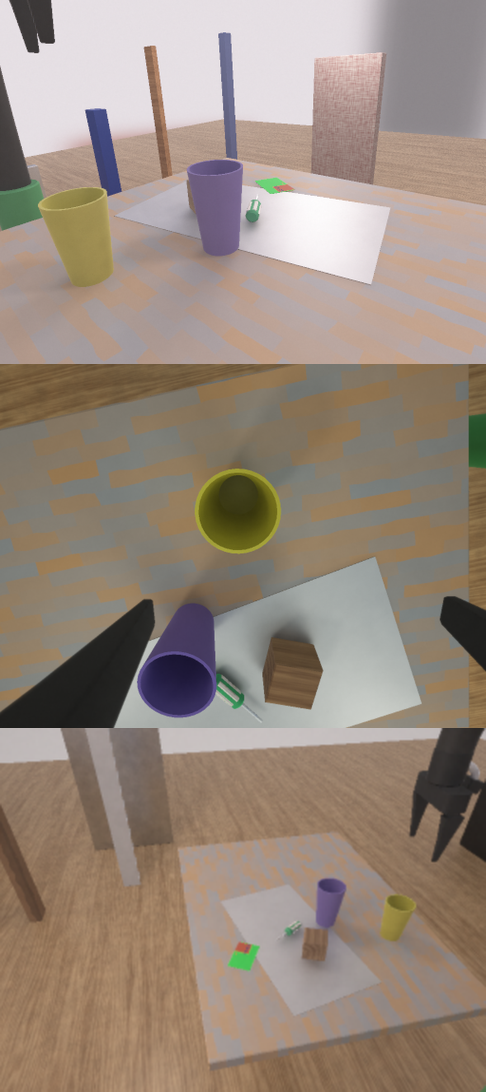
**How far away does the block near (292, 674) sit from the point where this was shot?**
37.0 cm

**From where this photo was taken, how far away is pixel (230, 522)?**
34.1 cm

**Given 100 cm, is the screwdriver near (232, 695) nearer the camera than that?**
yes

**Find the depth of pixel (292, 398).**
34.1 cm

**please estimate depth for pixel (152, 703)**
31.0 cm

